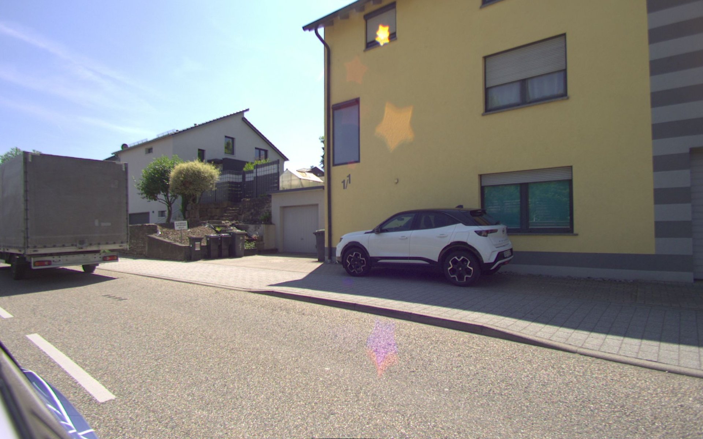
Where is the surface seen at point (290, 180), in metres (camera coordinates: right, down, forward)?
(-3.14, -2.05, 20.69)

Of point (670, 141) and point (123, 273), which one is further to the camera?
point (123, 273)

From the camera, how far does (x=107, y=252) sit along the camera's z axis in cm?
960

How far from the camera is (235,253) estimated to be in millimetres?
14918

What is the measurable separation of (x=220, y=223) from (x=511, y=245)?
13.9m

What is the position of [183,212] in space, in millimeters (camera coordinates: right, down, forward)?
(-10368, -361, 23317)

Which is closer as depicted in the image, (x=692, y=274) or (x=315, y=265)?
(x=692, y=274)

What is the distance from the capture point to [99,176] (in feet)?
31.0

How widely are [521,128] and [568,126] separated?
3.10 ft

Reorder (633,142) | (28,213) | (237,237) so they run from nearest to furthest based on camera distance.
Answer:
(633,142) < (28,213) < (237,237)

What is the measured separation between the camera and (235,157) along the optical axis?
3053 cm

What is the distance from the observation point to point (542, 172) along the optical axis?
329 inches

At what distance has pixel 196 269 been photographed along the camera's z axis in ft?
37.3

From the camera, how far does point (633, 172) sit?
7.22 m

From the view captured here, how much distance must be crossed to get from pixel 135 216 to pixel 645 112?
40.0 feet

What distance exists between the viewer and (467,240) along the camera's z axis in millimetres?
6977

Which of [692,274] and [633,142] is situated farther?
[633,142]

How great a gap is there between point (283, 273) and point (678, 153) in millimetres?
8753

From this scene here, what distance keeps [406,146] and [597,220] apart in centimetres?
490

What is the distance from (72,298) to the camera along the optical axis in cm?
752

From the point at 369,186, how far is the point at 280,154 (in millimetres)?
24562

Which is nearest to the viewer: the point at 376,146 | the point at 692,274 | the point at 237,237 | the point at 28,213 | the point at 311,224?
the point at 692,274

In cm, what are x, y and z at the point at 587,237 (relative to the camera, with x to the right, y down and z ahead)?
(505, 40, 764)
